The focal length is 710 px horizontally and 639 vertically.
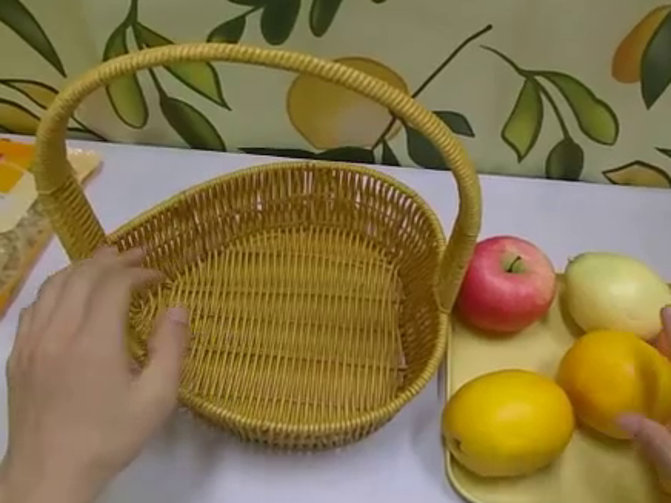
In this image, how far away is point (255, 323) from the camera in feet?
1.879

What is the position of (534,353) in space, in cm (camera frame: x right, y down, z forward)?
(15.7, 8.9, 55.1)

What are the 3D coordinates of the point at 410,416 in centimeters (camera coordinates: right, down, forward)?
(5.6, 13.6, 52.6)

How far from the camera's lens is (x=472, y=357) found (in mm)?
561

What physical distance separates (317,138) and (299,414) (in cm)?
30.0

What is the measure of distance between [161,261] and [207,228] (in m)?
0.047

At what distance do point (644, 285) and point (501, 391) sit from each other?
0.156 metres

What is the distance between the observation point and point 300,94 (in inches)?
25.46

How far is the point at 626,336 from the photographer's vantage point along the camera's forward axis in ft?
1.612

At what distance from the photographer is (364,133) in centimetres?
67.5

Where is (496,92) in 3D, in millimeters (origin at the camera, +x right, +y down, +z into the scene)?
(140, -152, 607)

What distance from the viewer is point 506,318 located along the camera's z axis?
21.25 inches

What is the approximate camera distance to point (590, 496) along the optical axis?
0.491 metres

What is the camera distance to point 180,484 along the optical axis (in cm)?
49.2

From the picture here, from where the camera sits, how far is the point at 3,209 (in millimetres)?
592

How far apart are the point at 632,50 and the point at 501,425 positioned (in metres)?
0.342
